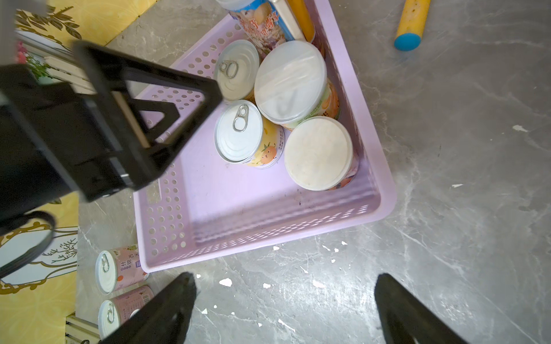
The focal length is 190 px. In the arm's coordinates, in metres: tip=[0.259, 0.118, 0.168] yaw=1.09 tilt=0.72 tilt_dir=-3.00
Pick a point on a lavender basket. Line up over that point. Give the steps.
Lavender basket: at (267, 214)
Spot straight below the gripper: (341, 230)
Offset right in the picture ≈ -0.104 m
Offset up in the picture ≈ 0.012 m
Picture right, in the arm's axes = (cos(yaw), sin(yaw)) = (cos(1.09), sin(1.09)) = (0.462, 0.887)
Picture up, in the arm's axes = (-sin(yaw), cos(yaw)) = (-0.887, 0.462)
Move = offset right * picture right + offset up * picture up = -0.104 * (0.462, 0.887) + 0.012 * (-0.887, 0.462) = (-0.059, -0.087) m
Goal = tip + move = (0.259, 0.118) + (-0.059, -0.087) = (0.200, 0.031) m
Length of the move = sqrt((-0.059)^2 + (-0.087)^2) = 0.105 m
Lined up before moving (within 0.02 m)? 0.105 >= 0.02, so no
